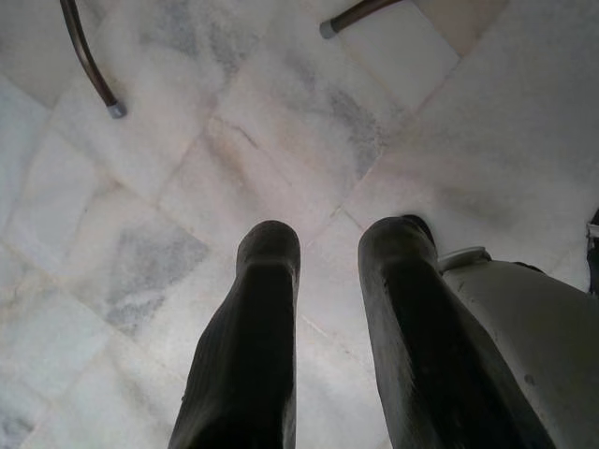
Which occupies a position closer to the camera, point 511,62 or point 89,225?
point 511,62

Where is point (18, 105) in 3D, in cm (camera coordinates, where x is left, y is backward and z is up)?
(52.2, -70.2, 21.5)

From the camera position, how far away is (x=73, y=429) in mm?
746

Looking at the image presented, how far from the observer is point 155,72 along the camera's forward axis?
2.128ft

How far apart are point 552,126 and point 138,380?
2.659 feet

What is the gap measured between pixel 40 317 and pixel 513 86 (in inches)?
36.07

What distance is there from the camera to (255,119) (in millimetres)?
626

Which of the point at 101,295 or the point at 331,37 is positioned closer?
the point at 331,37

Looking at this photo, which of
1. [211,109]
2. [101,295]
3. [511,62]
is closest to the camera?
[511,62]

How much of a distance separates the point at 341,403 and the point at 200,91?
575 millimetres

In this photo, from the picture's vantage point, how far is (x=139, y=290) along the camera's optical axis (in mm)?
692

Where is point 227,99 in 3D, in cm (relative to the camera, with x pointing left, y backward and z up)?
(12.3, -63.1, 20.2)

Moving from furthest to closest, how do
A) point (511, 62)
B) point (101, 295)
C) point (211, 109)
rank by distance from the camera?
point (101, 295) > point (211, 109) > point (511, 62)

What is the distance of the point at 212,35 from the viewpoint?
628 mm

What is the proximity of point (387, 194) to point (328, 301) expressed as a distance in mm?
199

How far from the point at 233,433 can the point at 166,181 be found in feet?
2.088

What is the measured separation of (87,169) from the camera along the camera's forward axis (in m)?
0.687

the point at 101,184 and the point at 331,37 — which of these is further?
the point at 101,184

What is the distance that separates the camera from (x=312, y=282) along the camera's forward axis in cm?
63.5

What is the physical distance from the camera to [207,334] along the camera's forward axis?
0.335ft

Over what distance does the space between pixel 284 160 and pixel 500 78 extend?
343 millimetres

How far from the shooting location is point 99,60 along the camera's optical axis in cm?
66.4

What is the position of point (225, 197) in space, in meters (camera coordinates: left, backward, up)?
(0.131, -0.647, 0.041)
